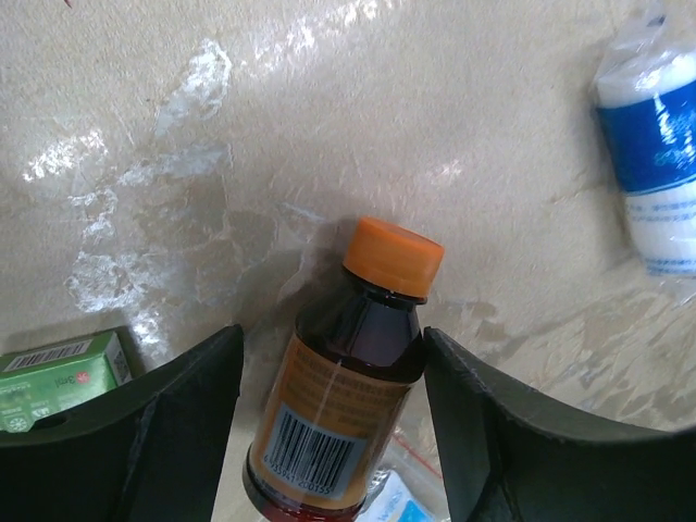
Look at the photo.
Q1. Give the distance from the end effector fingertips to the brown bottle.
A1. approx. 27 millimetres

Q2. left or right to line up w/ the green box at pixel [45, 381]?
A2. left

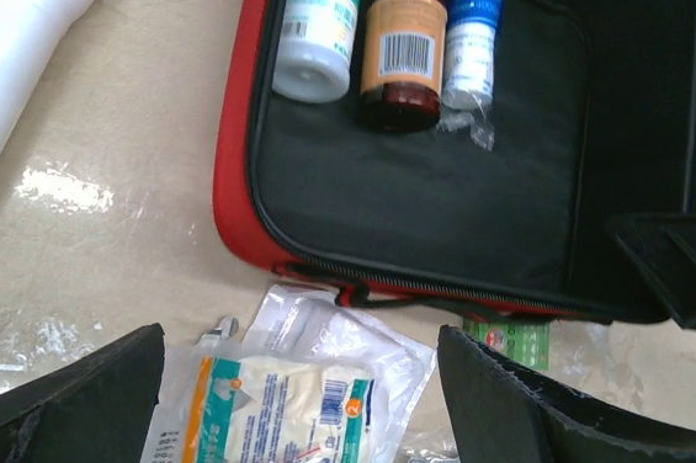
Q3. Give the distance from the end effector fingertips to the amber bottle.
A3. approx. 182 millimetres

Q4. left or right to line up w/ the green packet at pixel [524, 344]?
A4. right

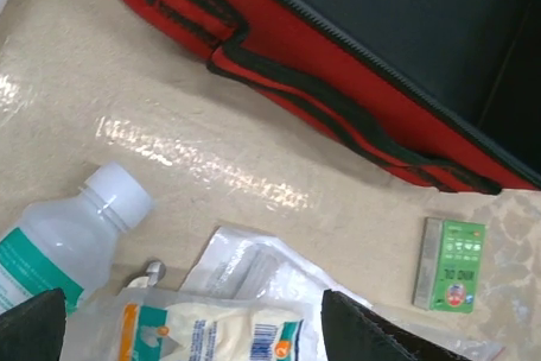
Q5. Give the distance from the end effector fingertips to the green box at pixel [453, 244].
A5. approx. 204 millimetres

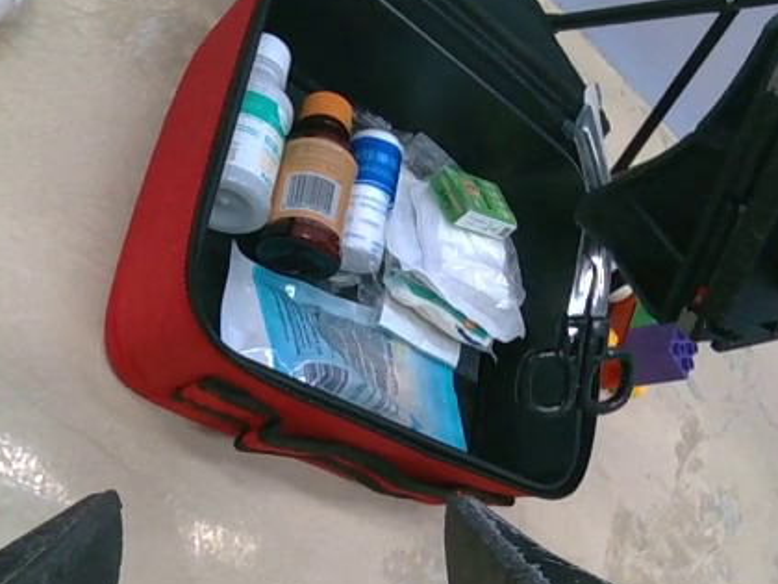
Q6. Give the distance from the end effector fingertips to the pale blue packet at pixel [306, 332].
A6. approx. 218 millimetres

